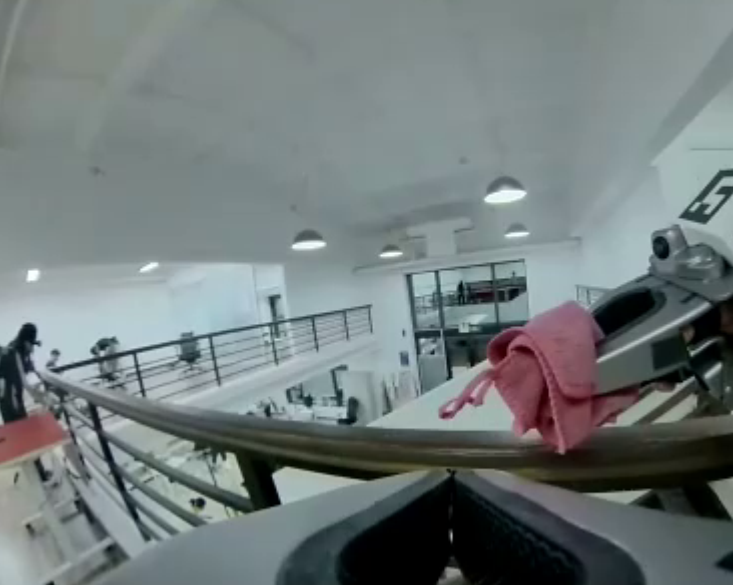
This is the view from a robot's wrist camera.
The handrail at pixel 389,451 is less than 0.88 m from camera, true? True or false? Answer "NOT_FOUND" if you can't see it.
True
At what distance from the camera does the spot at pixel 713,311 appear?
0.10 m
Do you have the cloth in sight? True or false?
True
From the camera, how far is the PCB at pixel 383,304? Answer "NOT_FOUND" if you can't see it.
NOT_FOUND
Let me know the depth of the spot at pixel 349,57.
2.95 m
